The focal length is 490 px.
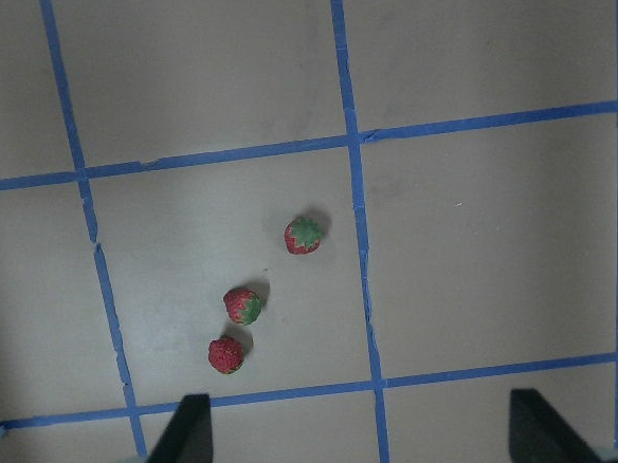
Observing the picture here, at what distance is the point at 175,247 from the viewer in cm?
45.8

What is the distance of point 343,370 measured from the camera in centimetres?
48.2

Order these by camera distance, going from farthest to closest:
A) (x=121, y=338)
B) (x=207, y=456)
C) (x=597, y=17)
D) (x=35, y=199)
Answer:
(x=121, y=338), (x=35, y=199), (x=597, y=17), (x=207, y=456)

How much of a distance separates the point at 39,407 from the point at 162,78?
346mm

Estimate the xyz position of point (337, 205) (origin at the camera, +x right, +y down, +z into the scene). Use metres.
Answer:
(0.026, -0.024, 0.447)

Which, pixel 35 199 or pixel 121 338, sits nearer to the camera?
pixel 35 199

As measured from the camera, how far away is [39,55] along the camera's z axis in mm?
422

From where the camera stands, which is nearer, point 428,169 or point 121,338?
point 428,169

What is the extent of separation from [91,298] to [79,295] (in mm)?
11

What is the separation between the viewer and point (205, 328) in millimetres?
476

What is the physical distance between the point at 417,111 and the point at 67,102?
0.305m

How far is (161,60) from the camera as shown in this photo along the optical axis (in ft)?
1.381

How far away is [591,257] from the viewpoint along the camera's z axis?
45.2 centimetres

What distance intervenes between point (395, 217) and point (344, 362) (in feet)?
0.495

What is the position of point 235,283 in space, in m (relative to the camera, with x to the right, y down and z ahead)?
(-0.069, 0.049, 0.466)

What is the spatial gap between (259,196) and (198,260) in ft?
0.277

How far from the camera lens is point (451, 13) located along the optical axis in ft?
1.338

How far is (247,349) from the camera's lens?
1.575ft

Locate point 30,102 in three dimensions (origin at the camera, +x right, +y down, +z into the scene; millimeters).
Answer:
(-242, -113, 431)

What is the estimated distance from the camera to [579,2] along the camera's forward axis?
0.404 metres

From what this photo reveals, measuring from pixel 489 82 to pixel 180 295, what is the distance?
1.112 feet

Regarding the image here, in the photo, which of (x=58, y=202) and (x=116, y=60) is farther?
(x=58, y=202)

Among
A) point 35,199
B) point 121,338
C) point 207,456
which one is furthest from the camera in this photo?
point 121,338
